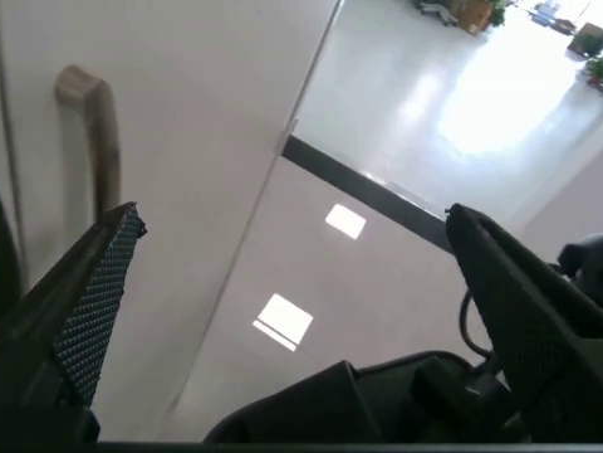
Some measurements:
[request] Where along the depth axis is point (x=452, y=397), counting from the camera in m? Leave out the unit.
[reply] 0.275
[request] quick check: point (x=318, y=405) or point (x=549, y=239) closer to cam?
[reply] point (x=318, y=405)
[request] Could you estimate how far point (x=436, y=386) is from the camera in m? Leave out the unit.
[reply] 0.285
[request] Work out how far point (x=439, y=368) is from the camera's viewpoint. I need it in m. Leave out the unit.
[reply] 0.294
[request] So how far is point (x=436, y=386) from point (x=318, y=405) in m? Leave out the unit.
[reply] 0.083
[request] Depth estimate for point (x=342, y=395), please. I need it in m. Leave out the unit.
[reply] 0.259
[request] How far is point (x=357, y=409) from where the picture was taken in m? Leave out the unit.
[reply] 0.252
